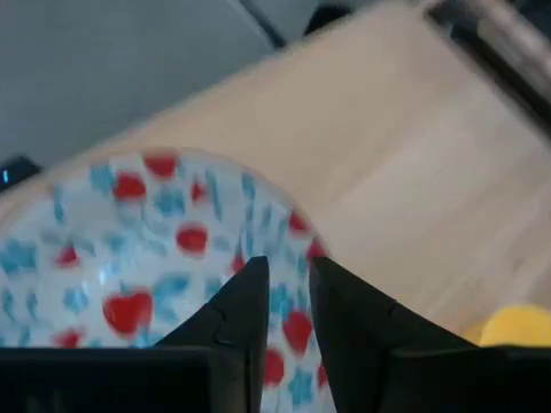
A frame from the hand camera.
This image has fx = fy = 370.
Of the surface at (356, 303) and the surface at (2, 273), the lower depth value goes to the surface at (356, 303).
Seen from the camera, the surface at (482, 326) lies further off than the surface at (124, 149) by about 14.2 cm.
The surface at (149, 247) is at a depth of 13.8 cm.
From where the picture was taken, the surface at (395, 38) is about 29.7 cm away.
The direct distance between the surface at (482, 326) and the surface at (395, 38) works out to 27.0 cm.
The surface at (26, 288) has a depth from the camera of 12.1 cm.
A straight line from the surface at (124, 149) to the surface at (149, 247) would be 9.5 cm long.
